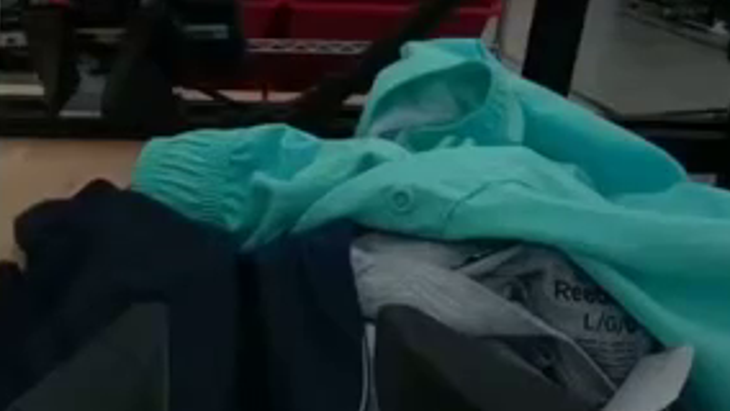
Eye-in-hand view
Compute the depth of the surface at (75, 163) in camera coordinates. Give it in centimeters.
62.8 cm.
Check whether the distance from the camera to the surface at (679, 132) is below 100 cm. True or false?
True.
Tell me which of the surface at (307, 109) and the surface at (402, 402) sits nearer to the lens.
The surface at (402, 402).
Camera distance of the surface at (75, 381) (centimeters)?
7.7 cm.
